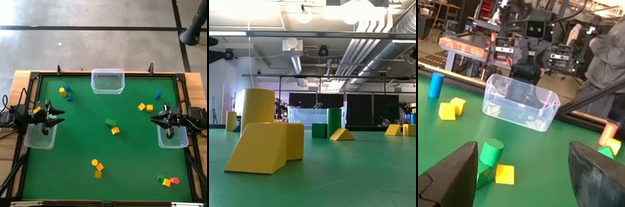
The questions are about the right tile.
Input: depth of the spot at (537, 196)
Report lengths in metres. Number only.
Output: 0.383
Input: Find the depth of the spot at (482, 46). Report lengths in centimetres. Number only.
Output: 188.2
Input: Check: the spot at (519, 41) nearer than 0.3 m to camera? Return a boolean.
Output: False
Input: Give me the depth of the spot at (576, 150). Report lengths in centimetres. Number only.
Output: 9.9
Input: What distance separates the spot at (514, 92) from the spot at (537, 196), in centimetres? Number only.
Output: 40.1
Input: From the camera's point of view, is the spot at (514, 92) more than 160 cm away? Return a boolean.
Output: False
